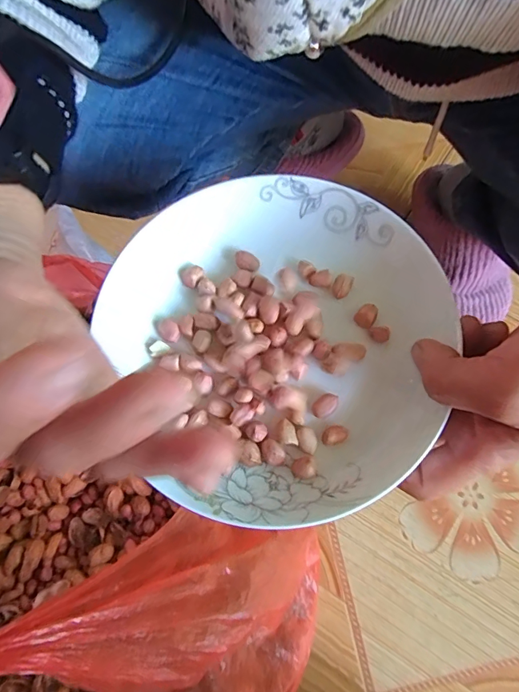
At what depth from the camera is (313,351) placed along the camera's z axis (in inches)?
9.00

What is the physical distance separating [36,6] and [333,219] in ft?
0.613

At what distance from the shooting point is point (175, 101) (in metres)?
0.327

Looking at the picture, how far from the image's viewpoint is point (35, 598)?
0.356 m

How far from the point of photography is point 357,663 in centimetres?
44.4

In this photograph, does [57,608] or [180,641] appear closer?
[57,608]

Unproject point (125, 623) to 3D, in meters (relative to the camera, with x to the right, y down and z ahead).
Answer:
(-0.052, 0.109, 0.164)

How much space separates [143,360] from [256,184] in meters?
0.118

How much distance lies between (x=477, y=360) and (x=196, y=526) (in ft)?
0.580

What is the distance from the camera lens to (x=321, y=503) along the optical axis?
0.191 meters

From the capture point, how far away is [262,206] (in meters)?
0.251

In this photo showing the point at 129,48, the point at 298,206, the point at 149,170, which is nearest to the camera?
the point at 298,206

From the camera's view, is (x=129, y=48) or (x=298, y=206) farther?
(x=129, y=48)

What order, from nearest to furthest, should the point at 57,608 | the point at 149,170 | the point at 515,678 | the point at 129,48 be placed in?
the point at 57,608, the point at 129,48, the point at 149,170, the point at 515,678

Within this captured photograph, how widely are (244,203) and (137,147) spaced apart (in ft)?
0.433

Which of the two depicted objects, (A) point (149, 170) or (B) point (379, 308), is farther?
(A) point (149, 170)

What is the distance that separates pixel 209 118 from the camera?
0.345 m

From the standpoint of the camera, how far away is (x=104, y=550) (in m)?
0.371

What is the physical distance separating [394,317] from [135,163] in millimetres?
237

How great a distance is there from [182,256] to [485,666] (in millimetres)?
525

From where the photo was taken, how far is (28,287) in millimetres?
184

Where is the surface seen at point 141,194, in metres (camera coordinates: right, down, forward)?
(-0.099, -0.128, 0.370)

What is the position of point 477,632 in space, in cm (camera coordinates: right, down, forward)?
(24.2, 31.8, 44.8)
